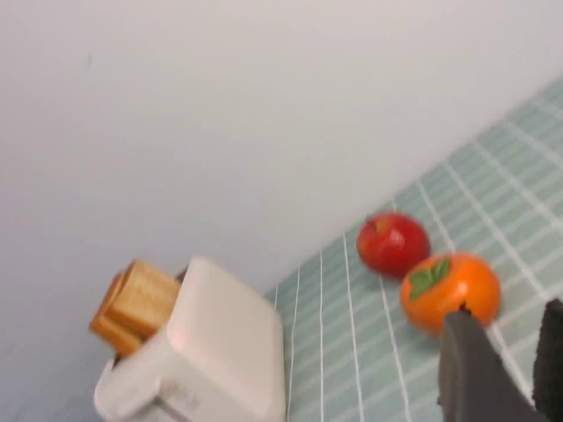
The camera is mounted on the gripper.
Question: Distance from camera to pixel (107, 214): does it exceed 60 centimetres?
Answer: Yes

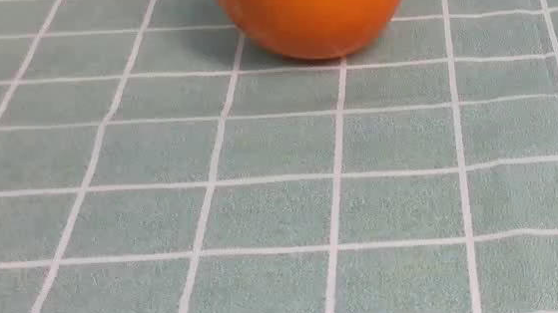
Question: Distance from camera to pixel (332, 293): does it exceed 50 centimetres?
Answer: No

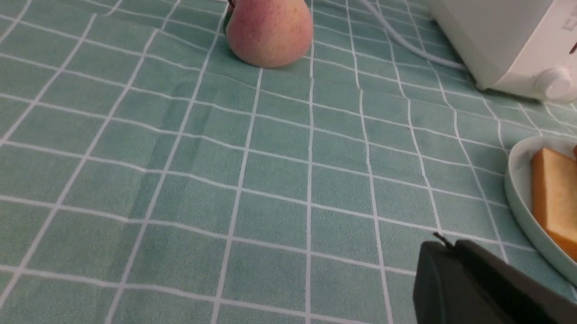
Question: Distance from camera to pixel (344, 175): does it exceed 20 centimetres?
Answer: Yes

